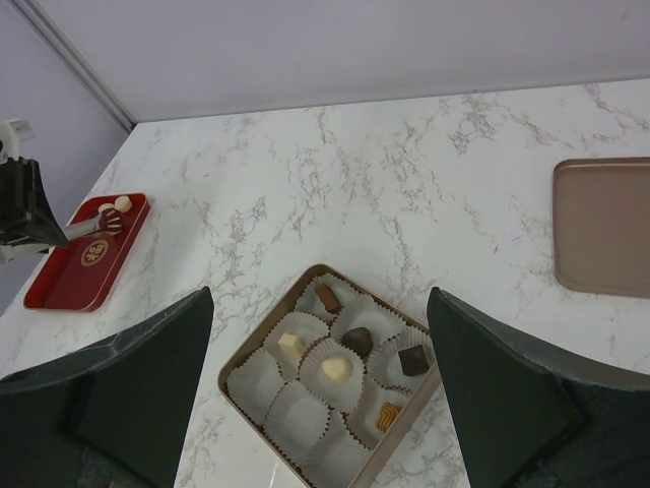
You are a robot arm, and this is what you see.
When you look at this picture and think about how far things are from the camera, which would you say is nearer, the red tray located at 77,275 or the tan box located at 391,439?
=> the tan box
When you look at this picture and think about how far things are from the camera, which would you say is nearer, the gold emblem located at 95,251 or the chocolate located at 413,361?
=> the chocolate
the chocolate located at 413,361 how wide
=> 26 millimeters
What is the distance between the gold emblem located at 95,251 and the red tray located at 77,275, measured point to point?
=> 50 millimeters
